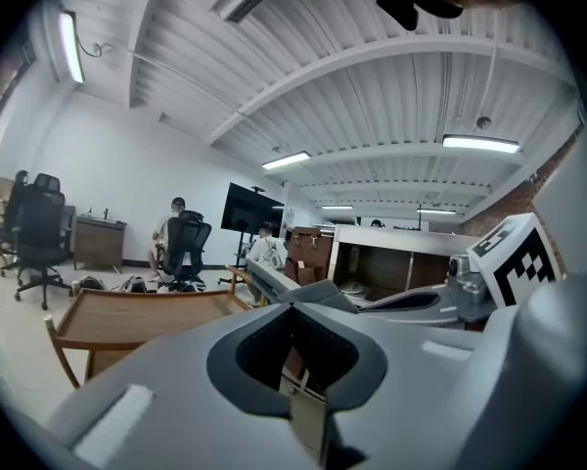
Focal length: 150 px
sensor-to-point at (399, 266) distance ... 2.6 feet
estimated depth of the point at (259, 144) ... 9.2 feet
est. distance the point at (259, 144) to the point at (412, 248) ... 10.7 feet
camera depth of the point at (412, 248) ... 1.5 feet
true distance the point at (399, 266) to the point at (269, 114) ... 8.6 feet
the point at (333, 187) observed depth ... 14.2 feet
